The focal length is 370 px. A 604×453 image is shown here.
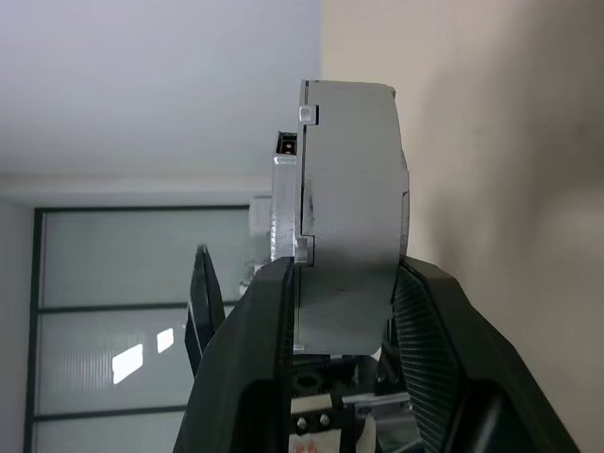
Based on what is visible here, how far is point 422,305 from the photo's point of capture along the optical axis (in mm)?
75

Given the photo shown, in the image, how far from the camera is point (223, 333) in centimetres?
6.8

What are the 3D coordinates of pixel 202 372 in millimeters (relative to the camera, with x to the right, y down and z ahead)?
(-16, 24, 61)

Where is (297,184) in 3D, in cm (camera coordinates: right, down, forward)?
(0.0, -1.0, 9.0)

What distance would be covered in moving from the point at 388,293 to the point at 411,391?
0.92 inches

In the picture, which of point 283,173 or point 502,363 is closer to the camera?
point 502,363

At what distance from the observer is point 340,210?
90mm

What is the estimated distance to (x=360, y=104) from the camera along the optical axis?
10.2 cm

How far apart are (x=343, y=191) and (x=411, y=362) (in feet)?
0.138

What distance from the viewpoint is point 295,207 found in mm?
89

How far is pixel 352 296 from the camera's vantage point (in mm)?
95

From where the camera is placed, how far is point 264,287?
77mm

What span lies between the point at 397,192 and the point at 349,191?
0.012 m

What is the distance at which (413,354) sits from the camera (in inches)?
3.18

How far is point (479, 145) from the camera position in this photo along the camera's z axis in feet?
0.642

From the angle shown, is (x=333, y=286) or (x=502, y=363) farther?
(x=333, y=286)

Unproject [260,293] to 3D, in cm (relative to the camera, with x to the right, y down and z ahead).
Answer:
(-0.7, 1.3, 7.5)
